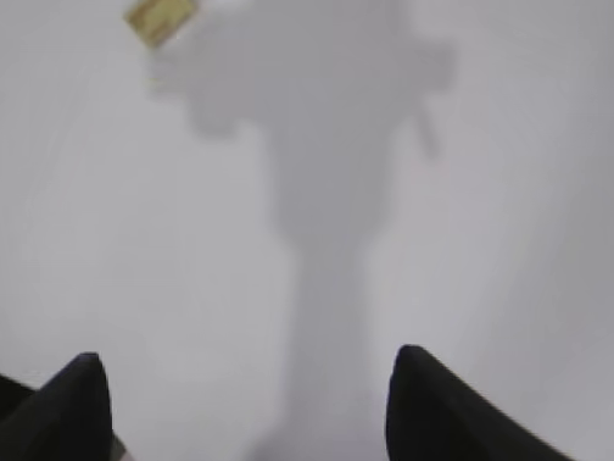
Compared with the fingertips, the yellow eraser at pixel (155, 18) sits off to the side by 4 cm to the left.
The vertical component of the yellow eraser at pixel (155, 18)'s offset from the gripper axis, in the wrist image, is 6 cm up.
The forward offset of the yellow eraser at pixel (155, 18) from the gripper's fingertips along the gripper's axis is 22 cm.
